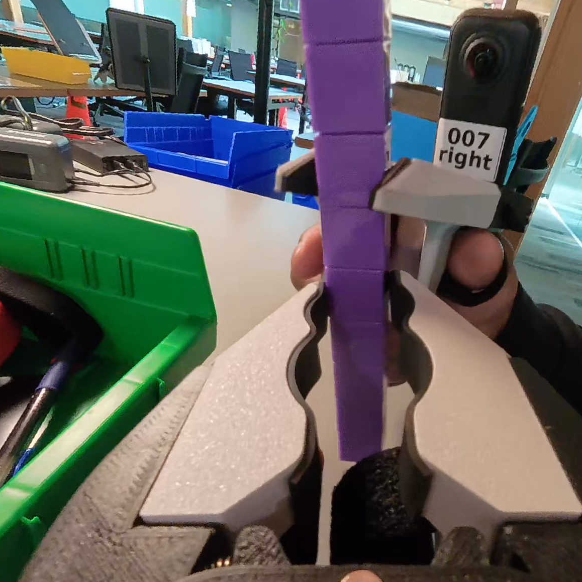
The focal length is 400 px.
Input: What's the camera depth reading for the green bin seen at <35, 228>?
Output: 27 centimetres
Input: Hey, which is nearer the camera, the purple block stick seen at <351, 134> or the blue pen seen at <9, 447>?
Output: the purple block stick
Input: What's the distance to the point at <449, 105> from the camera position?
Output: 22 centimetres
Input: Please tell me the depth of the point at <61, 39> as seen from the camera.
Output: 261 centimetres
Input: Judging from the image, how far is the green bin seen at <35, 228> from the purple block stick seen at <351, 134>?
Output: 23 centimetres
